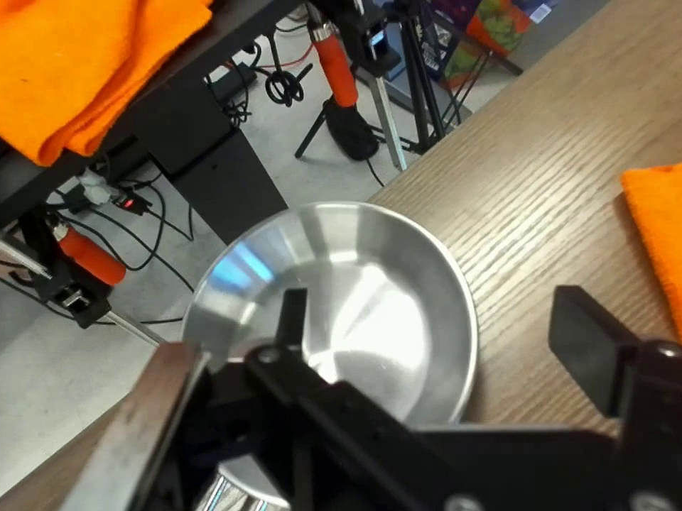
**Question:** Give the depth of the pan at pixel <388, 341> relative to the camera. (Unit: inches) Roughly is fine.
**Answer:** About 10 in

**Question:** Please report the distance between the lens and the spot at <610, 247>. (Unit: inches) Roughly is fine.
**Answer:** About 10 in

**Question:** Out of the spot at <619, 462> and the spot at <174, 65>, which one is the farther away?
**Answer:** The spot at <174, 65>

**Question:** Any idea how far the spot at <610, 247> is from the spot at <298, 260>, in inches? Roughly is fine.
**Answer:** About 6 in

